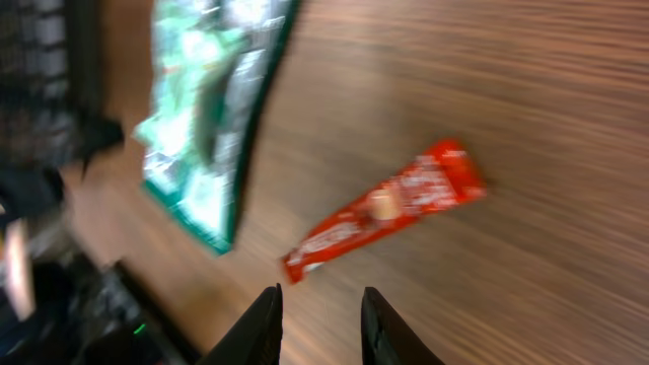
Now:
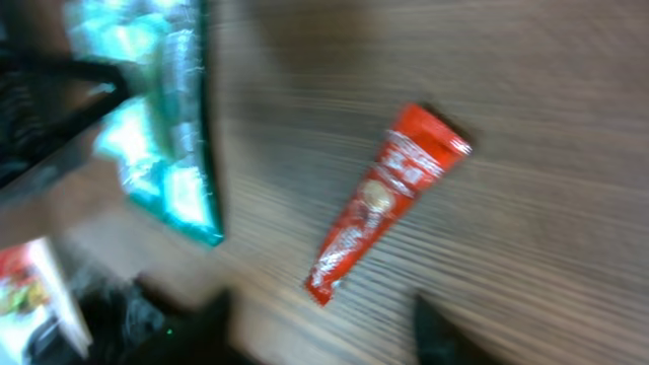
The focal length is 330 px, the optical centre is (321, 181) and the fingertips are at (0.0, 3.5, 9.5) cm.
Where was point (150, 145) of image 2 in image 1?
[188, 143]
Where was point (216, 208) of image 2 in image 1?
[233, 218]
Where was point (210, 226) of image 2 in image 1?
[221, 233]
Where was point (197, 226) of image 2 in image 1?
[207, 228]
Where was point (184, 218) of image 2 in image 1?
[196, 217]
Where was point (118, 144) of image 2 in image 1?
[156, 133]
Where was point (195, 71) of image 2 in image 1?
[253, 90]
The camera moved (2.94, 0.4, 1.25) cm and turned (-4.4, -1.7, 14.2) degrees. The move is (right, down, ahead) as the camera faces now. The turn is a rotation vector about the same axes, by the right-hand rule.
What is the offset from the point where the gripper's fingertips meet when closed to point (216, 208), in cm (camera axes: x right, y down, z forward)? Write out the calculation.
Match in image 1: (233, 218)
Lens distortion: small
Corrected for the turn = (233, 218) rotated by (4.4, 1.7, -14.2) degrees = (252, 212)
Shift in x = 252 - 216 = 36 px
Pixels from centre = 252 - 321 = -69 px
Depth = (focal length × move right - pixels from centre × move ahead) / shift = (330 × 2.94 - (-69) × 1.25) / 36 = (970.2 - (-86.25)) / 36 = 1056.45 / 36 = 29.3 cm
Right of the camera = (x - centre x) × depth / focal length = (216 - 321) × 29.3 / 330 = -9.3 cm
Down from the camera = (y - centre y) × depth / focal length = (208 - 181) × 29.3 / 330 = 2.4 cm
Offset = (right, down, depth) - fingertips = (-9.3, 2.4, 29.3) - (0.0, 3.5, 9.5) = (-9.3, -1.1, 19.8) cm
Between the fingers? no
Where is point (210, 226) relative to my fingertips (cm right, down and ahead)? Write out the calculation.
Match in image 1: (221, 233)
Lens distortion: small
Corrected for the turn = (221, 233) rotated by (4.4, 1.7, -14.2) degrees = (245, 228)
Shift in x = 245 - 210 = 35 px
Pixels from centre = 245 - 321 = -76 px
Depth = (focal length × move right - pixels from centre × move ahead) / shift = (330 × 2.94 - (-76) × 1.25) / 35 = (970.2 - (-95)) / 35 = 1065.2 / 35 = 30.4 cm
Right of the camera = (x - centre x) × depth / focal length = (210 - 321) × 30.4 / 330 = -10.2 cm
Down from the camera = (y - centre y) × depth / focal length = (226 - 181) × 30.4 / 330 = 4.1 cm
Offset = (right, down, depth) - fingertips = (-10.2, 4.1, 30.4) - (0.0, 3.5, 9.5) = (-10.2, 0.6, 20.9) cm
Between the fingers? no
